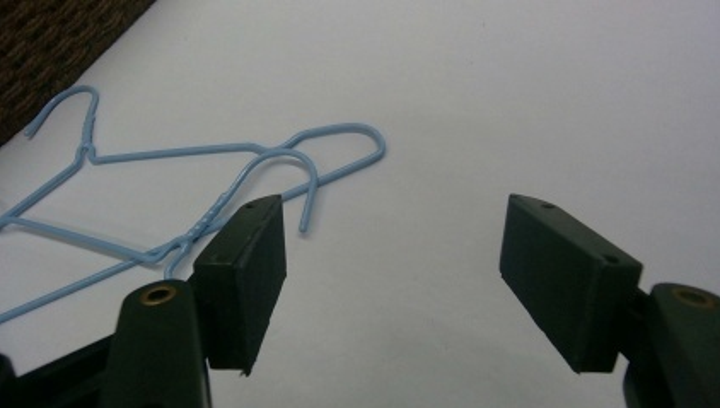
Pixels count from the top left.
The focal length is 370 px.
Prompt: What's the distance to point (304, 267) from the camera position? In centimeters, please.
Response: About 19.3 cm

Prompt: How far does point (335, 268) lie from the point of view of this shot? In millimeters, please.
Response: About 190 mm

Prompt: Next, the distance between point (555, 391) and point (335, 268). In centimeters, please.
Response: About 10.8 cm

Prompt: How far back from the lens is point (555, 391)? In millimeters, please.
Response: About 145 mm

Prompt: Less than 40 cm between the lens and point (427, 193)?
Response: Yes

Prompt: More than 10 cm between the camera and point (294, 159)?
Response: Yes

